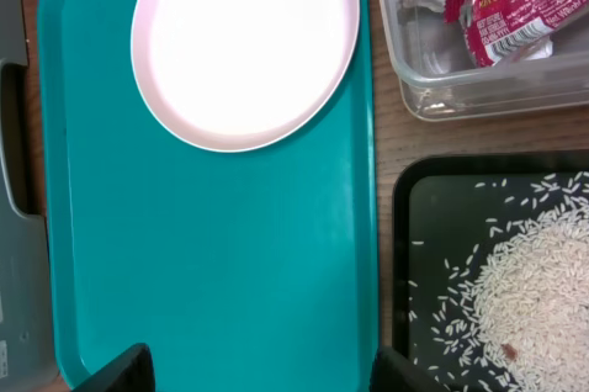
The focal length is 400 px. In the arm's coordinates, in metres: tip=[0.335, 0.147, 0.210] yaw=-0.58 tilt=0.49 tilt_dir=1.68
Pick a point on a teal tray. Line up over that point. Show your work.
Teal tray: pixel (212, 245)
Where the gripper would land: (354, 253)
Error right in the image ≈ -0.117 m
Error up in the image ≈ 0.000 m
Image right, in the arm's axes = (cos(yaw), sin(yaw)) = (cos(-0.58), sin(-0.58)) = (0.836, -0.548)
Image up, in the arm's axes = (-sin(yaw), cos(yaw)) = (0.548, 0.836)
Move = error right × image right + error up × image up = -0.117 × (0.836, -0.548) + 0.000 × (0.548, 0.836) = (-0.098, 0.064) m
Target = tip + move = (0.335, 0.147) + (-0.098, 0.064) = (0.237, 0.211) m
Distance to move = √((-0.098)² + 0.064²) = 0.117 m
Lined up before moving (within 0.02 m)? 0.117 ≥ 0.02, so no
